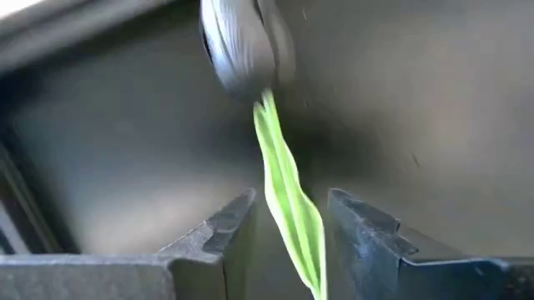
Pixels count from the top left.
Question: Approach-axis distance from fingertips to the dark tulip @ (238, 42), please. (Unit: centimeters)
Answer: Around 0.6 centimetres forward.

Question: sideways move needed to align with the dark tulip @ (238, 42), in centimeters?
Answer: Should be 2.1 centimetres left.

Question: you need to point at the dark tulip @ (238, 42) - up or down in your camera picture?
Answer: Go up to aim at the dark tulip @ (238, 42).

